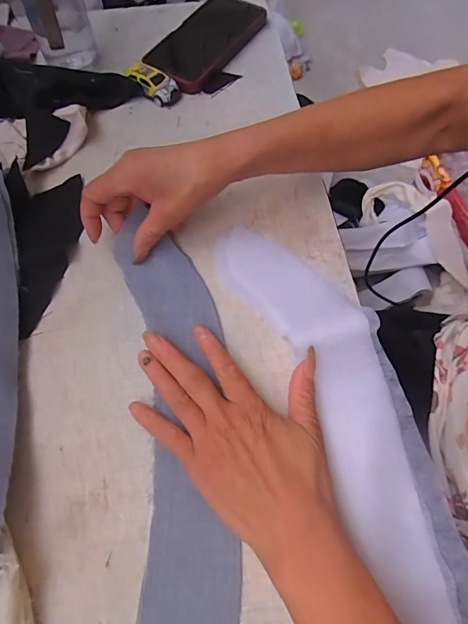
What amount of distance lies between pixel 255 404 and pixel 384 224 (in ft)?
2.017

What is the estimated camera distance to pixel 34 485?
10.40 inches

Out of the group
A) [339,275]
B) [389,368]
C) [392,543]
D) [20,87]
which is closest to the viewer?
[392,543]

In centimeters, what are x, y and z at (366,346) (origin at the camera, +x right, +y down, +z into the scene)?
(9.8, 2.5, 30.1)

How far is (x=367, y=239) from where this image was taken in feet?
2.512

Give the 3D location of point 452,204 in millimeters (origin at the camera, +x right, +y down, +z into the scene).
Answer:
(416, -211, 776)

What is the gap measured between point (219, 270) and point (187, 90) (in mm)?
231

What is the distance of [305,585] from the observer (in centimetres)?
21.0

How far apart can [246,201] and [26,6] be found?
29.9cm

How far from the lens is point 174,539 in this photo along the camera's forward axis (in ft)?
0.826

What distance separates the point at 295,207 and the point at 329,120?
85 millimetres

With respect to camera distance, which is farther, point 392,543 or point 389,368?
point 389,368

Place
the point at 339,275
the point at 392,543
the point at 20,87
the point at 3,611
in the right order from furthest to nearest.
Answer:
1. the point at 20,87
2. the point at 339,275
3. the point at 392,543
4. the point at 3,611

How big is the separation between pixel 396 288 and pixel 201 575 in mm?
625

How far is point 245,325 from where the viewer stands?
0.319m

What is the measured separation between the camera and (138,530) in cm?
25.7

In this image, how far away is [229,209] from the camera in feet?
1.190

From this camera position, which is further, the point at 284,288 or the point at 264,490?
the point at 284,288

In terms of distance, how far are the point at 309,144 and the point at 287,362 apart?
6.71 inches

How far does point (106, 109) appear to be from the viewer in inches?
16.07

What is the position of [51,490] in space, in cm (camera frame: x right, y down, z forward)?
(-12.7, 12.3, 26.3)

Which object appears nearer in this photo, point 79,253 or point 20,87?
point 79,253

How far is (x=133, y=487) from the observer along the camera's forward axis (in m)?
0.267
